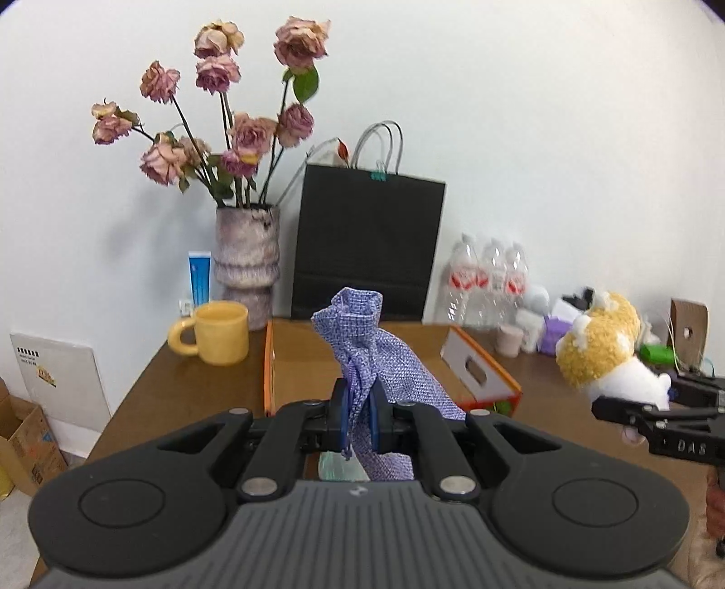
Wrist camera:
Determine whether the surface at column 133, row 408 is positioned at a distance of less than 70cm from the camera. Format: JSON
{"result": true}
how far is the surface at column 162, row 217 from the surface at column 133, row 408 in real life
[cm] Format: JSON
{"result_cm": 45.5}
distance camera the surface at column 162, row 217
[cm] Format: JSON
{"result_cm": 65.0}
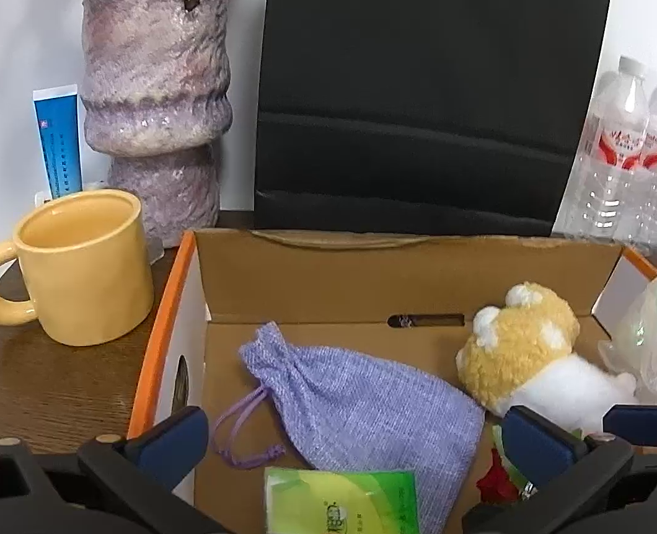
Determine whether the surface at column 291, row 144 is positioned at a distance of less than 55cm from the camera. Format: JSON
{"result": true}
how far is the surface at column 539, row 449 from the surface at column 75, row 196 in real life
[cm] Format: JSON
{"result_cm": 34.2}
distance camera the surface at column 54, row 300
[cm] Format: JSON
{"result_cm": 26.5}
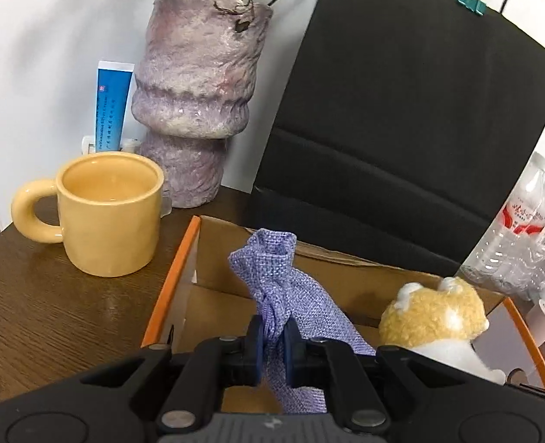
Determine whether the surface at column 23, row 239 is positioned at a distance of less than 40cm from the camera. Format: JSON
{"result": true}
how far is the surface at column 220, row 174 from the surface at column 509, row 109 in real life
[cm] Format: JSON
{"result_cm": 33.1}
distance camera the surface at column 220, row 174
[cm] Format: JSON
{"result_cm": 38.7}
